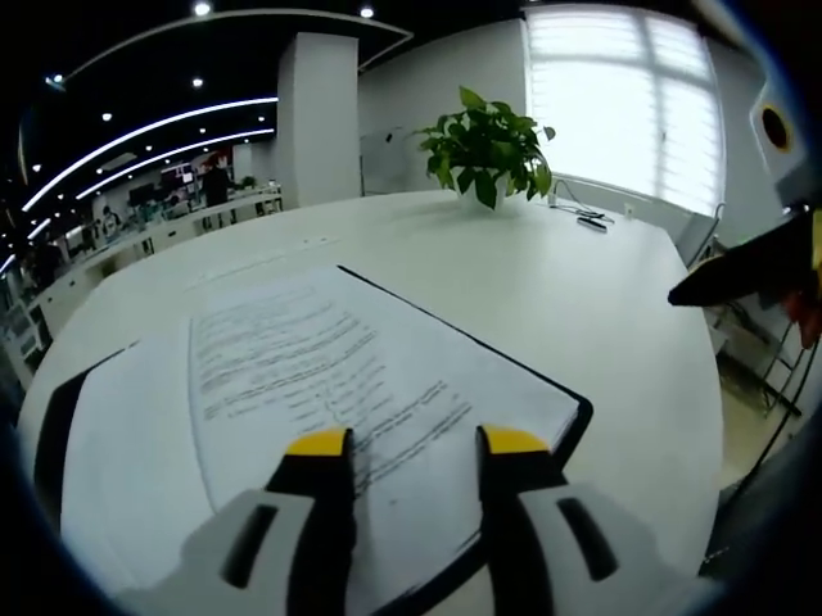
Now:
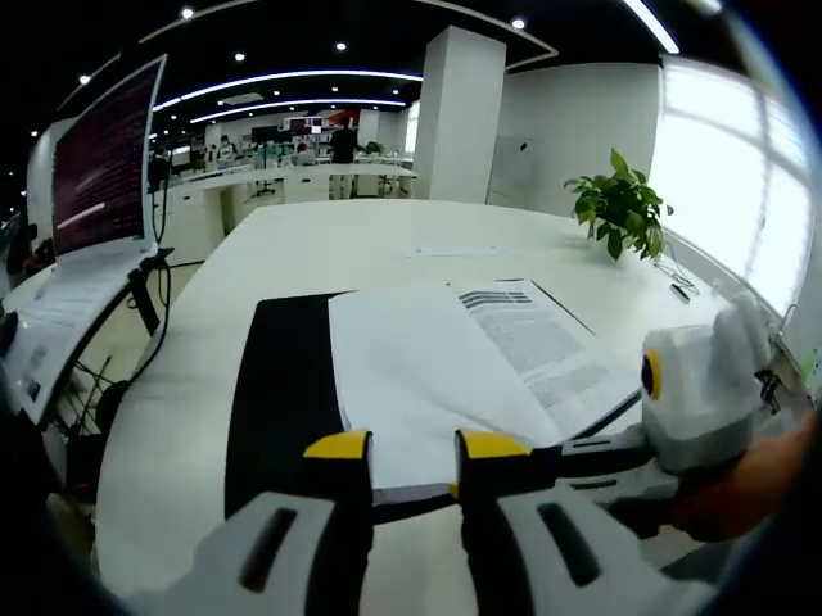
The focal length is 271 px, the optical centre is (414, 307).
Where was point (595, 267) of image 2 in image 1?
[467, 224]
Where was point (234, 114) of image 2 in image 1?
[115, 180]
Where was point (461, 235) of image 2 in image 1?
[275, 240]
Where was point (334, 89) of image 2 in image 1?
[202, 130]
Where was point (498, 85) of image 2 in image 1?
[353, 82]
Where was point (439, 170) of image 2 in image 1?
[303, 185]
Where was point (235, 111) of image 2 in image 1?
[115, 176]
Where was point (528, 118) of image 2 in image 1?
[391, 110]
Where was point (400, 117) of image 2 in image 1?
[271, 145]
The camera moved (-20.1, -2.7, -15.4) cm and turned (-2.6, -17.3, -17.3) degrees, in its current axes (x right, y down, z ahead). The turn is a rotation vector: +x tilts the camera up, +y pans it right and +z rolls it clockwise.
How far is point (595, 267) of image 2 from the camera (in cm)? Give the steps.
Same point in image 1: (467, 224)
Lens distortion: too large to triangulate
Estimated depth ≈ 65.0 cm
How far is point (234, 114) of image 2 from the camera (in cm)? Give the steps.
Same point in image 1: (115, 180)
Lens distortion: too large to triangulate
Estimated depth ≈ 416.6 cm
